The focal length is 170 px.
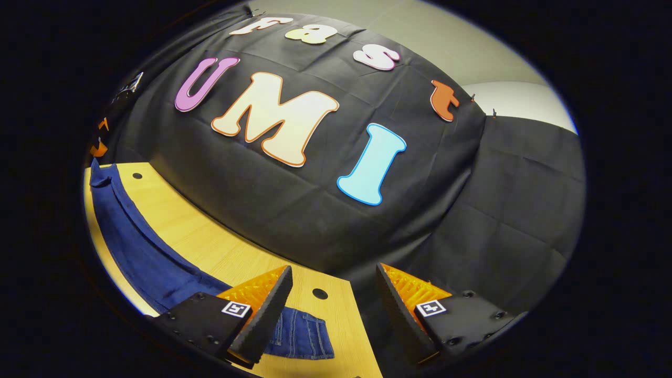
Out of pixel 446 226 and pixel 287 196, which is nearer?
pixel 287 196

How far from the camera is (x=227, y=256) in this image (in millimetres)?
376

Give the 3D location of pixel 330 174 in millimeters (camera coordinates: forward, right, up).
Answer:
(525, -20, 67)

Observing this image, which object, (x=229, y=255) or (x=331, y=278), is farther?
(x=331, y=278)

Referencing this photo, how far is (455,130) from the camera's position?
638 mm

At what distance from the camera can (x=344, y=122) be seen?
1.675 ft

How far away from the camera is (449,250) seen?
0.60 m

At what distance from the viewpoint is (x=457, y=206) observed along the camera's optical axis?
68.0cm

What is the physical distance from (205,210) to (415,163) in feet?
2.73

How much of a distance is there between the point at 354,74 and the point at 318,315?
0.92 metres

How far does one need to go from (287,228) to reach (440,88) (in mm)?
1038

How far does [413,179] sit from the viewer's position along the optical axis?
2.001ft

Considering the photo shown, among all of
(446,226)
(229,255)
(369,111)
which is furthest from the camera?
(446,226)

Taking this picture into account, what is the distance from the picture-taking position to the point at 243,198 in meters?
0.48

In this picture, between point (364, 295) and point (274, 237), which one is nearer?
point (274, 237)

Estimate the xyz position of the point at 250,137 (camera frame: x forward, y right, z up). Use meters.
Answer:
(0.443, -0.266, 0.196)

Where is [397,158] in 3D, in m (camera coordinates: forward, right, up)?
(0.578, 0.222, 0.144)

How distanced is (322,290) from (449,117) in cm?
102.1

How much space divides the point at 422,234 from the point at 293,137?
722mm

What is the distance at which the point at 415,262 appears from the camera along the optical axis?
703 mm

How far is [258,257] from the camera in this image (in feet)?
1.55

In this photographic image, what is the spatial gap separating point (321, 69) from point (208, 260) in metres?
0.79

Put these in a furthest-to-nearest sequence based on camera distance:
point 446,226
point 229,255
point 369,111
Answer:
point 446,226 → point 369,111 → point 229,255
